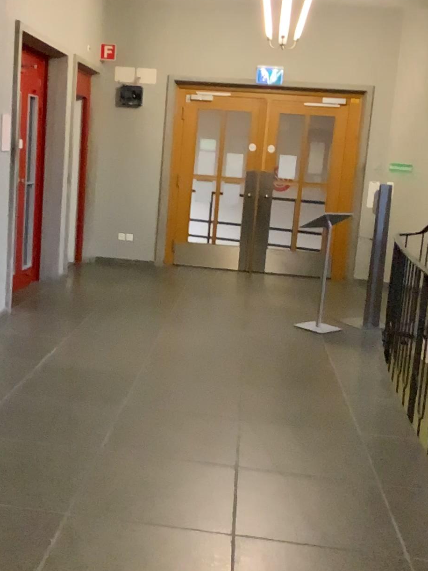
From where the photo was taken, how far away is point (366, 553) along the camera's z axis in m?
3.01

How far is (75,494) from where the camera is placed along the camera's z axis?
324cm

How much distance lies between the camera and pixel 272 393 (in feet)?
15.9

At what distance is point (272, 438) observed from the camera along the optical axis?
13.5 feet

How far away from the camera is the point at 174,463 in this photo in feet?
12.0

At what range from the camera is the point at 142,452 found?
3.75 meters

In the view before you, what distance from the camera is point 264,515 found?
3233 mm

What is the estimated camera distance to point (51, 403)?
4290 mm

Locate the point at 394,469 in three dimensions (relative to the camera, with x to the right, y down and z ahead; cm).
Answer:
(90, 92, 385)

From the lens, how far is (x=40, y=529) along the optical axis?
2.91m

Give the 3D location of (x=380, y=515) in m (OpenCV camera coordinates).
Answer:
(0.72, 0.99, 3.34)
